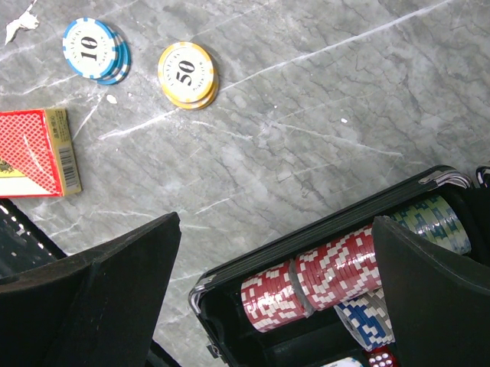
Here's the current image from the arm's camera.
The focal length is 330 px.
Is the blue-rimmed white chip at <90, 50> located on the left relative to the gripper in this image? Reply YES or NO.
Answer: YES
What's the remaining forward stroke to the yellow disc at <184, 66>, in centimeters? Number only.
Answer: 12.2
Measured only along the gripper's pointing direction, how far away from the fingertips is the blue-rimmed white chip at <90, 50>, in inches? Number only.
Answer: 5.4
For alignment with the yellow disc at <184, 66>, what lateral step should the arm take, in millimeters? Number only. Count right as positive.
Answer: -64
